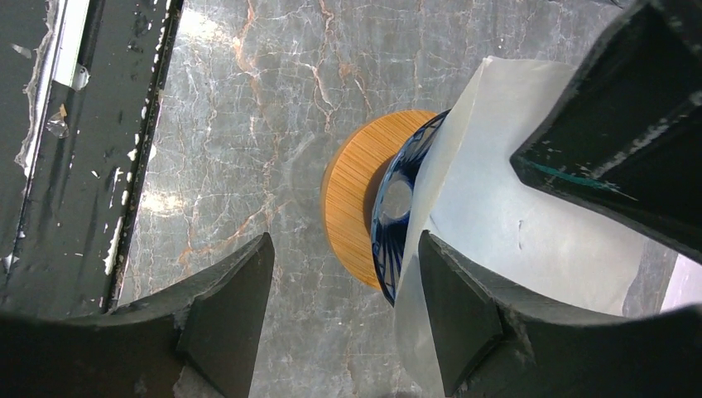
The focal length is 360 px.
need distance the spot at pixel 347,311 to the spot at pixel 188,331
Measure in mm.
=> 296
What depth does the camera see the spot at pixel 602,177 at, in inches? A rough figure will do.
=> 4
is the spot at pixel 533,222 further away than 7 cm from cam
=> Yes
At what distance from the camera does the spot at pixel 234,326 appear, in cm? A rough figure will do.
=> 10
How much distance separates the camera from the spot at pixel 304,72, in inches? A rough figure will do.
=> 12
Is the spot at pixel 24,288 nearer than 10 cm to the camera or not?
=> No
